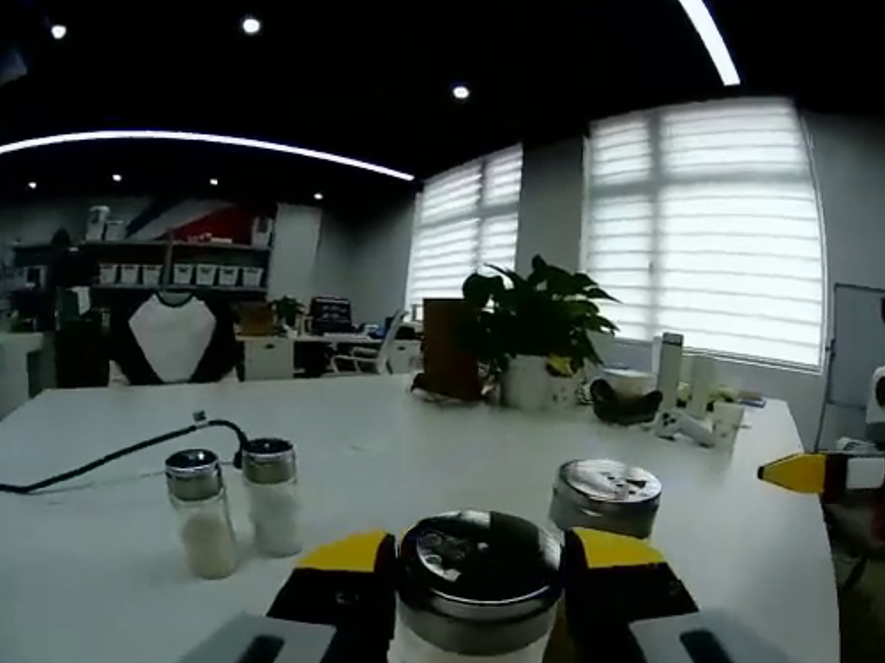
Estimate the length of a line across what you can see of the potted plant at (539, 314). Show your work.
Actual span: about 36.7 cm
Endpoints: (535, 257), (547, 405)
Span in the image = sqrt((547 - 535)^2 + (405 - 257)^2) = 148 px
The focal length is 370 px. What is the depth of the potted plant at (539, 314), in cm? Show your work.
Distance = focal length * actual span / span in the image = 370 * 36.7 / 148 = 91.8 cm
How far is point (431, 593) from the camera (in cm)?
8.6
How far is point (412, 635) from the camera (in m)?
0.09
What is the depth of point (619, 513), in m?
0.14
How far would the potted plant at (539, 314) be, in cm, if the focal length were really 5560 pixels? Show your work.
Distance = focal length * actual span / span in the image = 5560 * 36.7 / 148 = 1378.7 cm
